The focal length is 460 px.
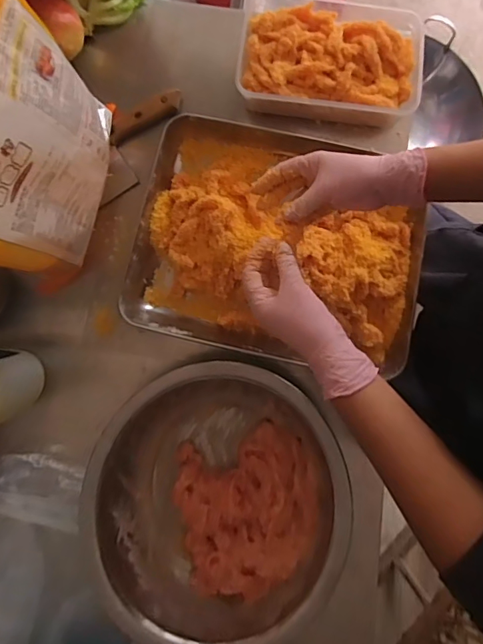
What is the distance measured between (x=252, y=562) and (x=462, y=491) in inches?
11.08

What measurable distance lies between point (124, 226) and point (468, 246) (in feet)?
1.575

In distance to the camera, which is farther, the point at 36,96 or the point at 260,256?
the point at 260,256

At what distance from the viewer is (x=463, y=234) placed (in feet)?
2.207

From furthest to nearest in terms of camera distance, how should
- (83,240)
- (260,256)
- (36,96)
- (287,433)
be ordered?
(287,433), (83,240), (260,256), (36,96)

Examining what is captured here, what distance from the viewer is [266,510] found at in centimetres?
61.6

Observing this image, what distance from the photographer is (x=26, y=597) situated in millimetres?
666

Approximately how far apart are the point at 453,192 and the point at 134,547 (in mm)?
531

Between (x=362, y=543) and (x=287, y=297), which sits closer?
(x=287, y=297)

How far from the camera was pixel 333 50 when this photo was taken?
521 mm

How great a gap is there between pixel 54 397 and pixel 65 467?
0.091 meters

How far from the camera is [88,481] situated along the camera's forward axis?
22.50 inches

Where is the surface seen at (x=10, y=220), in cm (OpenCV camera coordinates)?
(-20.7, -9.7, 41.5)

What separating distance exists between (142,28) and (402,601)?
4.998 ft

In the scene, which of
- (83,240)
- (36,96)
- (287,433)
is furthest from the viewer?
(287,433)

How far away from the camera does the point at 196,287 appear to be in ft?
1.999

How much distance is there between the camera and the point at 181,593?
2.053 ft

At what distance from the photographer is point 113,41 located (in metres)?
0.623

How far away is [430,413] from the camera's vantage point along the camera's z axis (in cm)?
47.8

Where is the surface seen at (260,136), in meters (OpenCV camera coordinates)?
(0.025, -0.253, 0.577)

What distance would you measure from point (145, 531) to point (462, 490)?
1.247 feet

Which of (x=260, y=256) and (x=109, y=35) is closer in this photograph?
(x=260, y=256)

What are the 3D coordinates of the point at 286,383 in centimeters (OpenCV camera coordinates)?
(5.2, 5.5, 56.7)
